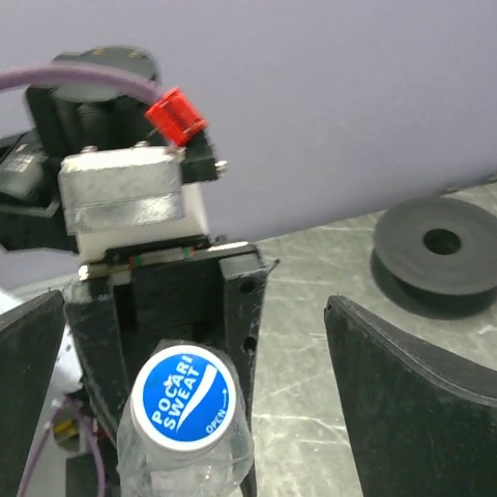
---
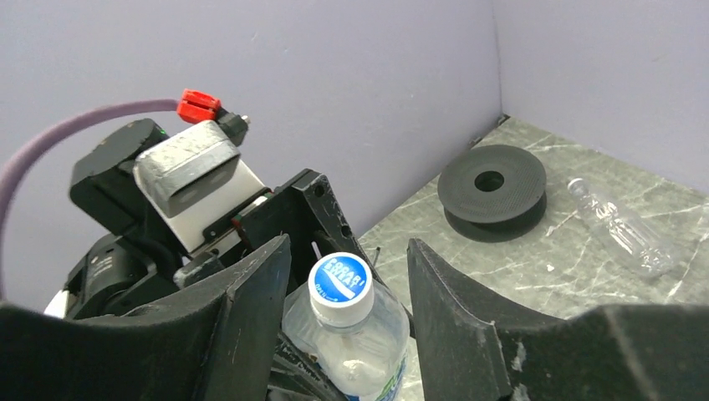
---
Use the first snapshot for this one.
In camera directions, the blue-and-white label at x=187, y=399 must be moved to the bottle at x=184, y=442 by 0.0 inches to the left, 0.4 inches down and 0.2 inches back.
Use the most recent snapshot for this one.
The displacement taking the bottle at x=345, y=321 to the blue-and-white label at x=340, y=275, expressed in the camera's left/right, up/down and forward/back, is 0.1 inches to the left, 0.9 inches up and 0.0 inches back.
